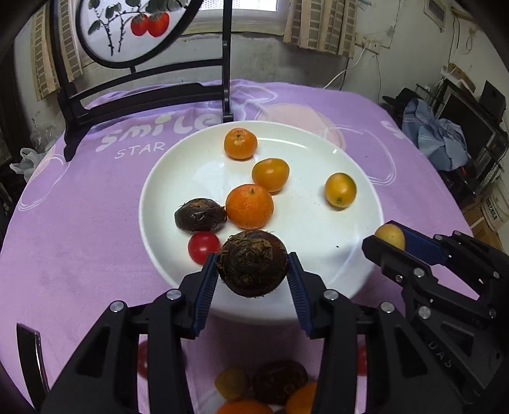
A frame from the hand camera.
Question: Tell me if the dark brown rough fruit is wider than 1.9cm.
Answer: yes

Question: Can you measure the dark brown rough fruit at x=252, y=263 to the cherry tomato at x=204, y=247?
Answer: 5.8cm

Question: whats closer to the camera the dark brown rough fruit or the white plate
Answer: the dark brown rough fruit

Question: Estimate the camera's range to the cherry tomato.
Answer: 14.9cm

